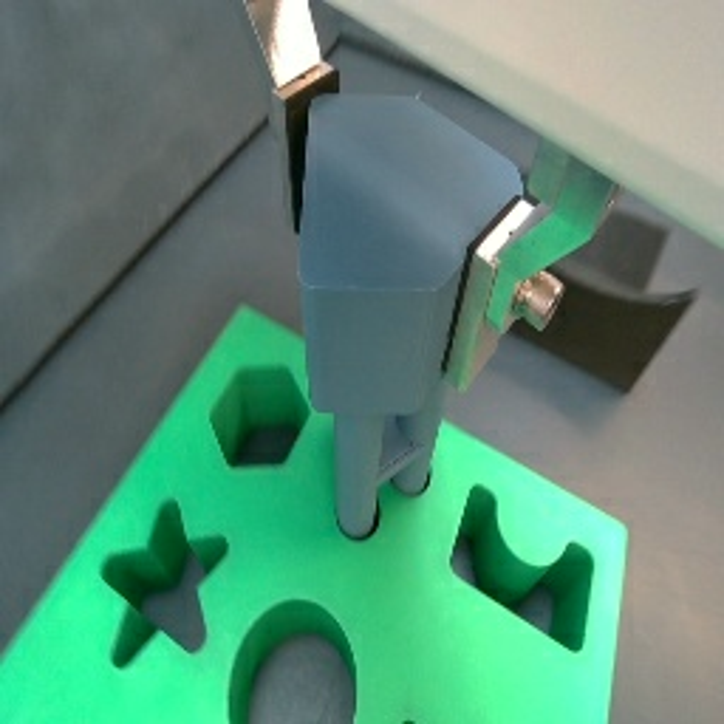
Which one's nearer, the surface at column 315, row 386 or the surface at column 329, row 456?
1: the surface at column 315, row 386
2: the surface at column 329, row 456
Answer: 1
Given 3 in, is the surface at column 349, row 162 nearer the camera than that?
1: No
2: Yes
Answer: 1
Tell me how far it is between the surface at column 349, row 162 and the surface at column 315, row 386.
1: 2.0 in
2: 1.1 in
Answer: 1
How far off is the surface at column 544, row 547 from the surface at column 329, row 456?
1: 4.2 in
2: 6.6 in
3: 2.7 in
Answer: 1
Along the viewing direction, how far away is the surface at column 496, row 360?
1: 19.5 in
2: 12.5 in
3: 47.9 in
4: 30.6 in
Answer: 2
how far past the surface at column 544, row 547 is the surface at column 69, row 434, depth-wise
1: 2.0 in
2: 3.0 in
Answer: 2
Kindly provide the distance between the surface at column 69, row 434 and the surface at column 459, row 485.
1: 6.9 in
2: 9.6 in
Answer: 2
Does the surface at column 459, row 485 lie beyond 4.4 in of the camera?
1: No
2: Yes
Answer: 2
